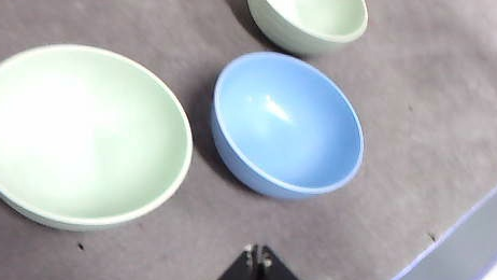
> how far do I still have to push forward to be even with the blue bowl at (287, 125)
It's 33.2 centimeters.
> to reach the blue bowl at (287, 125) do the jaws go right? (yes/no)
yes
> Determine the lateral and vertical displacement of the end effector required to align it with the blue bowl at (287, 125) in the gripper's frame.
Go 2.9 centimeters right and 5.6 centimeters down.
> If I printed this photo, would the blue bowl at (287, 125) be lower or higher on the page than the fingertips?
In the photo, the blue bowl at (287, 125) appears higher than the fingertips.
